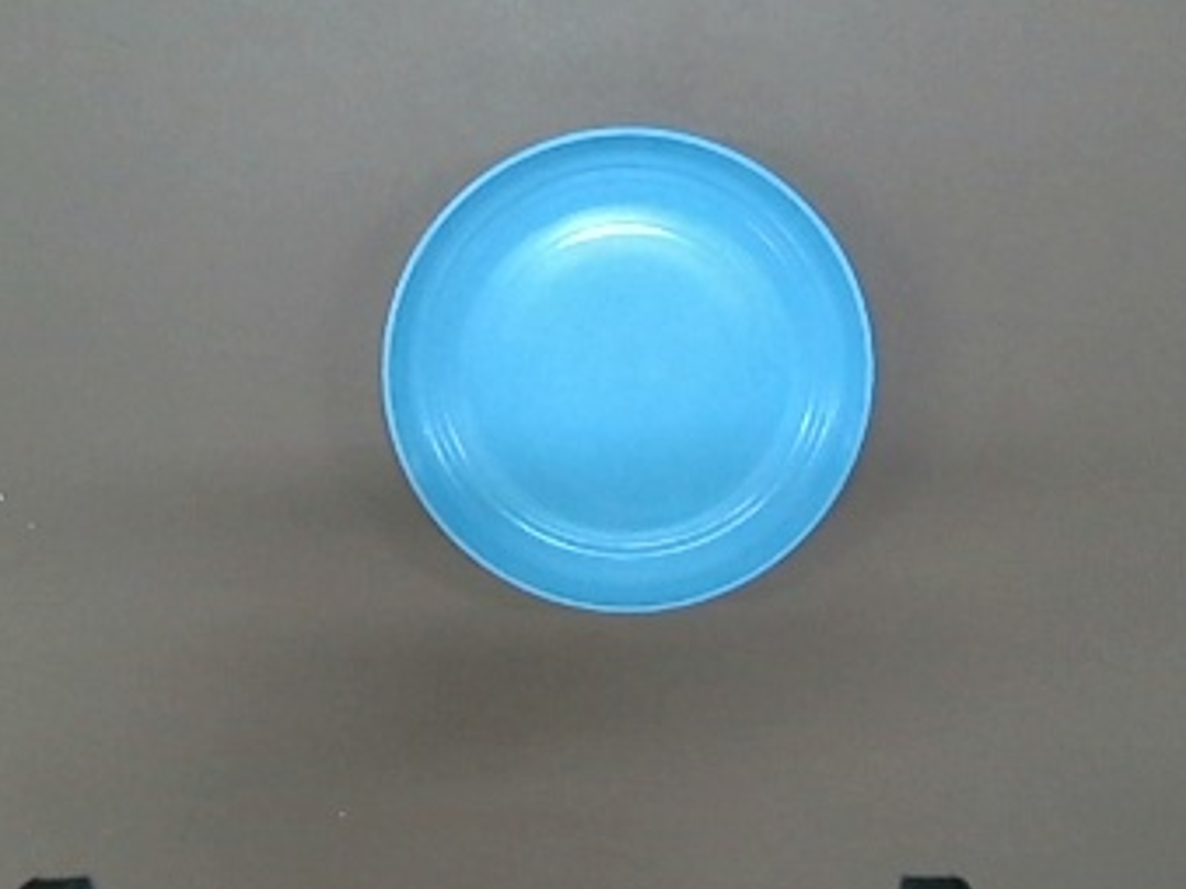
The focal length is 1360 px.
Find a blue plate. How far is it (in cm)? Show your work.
Position in the image: (627, 344)
Endpoints: (386, 371), (872, 371)
Span in the image = 872 − 386 = 486 px
Actual span ≈ 19.6 cm
Depth = focal length × actual span / span in the image = 1360 × 19.6 / 486 = 54.8 cm
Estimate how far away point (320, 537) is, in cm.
58.0
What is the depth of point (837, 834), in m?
0.601
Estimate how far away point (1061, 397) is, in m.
0.573
